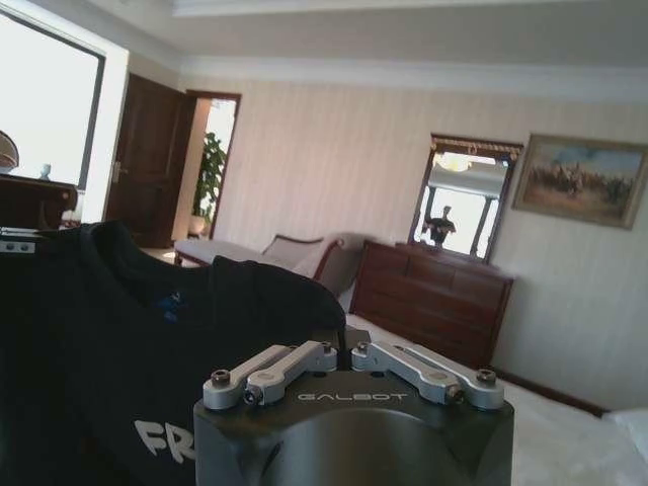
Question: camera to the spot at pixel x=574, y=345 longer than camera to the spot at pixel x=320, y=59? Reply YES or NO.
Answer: NO.

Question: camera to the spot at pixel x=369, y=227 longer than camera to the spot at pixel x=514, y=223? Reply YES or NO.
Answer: YES.

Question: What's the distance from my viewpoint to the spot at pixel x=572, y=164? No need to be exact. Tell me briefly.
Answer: About 2.9 metres from the camera.

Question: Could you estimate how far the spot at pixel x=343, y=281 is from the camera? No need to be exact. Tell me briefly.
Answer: Around 3.5 metres.

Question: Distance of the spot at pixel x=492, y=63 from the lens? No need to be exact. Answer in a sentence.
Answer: I'd estimate 3.1 metres.

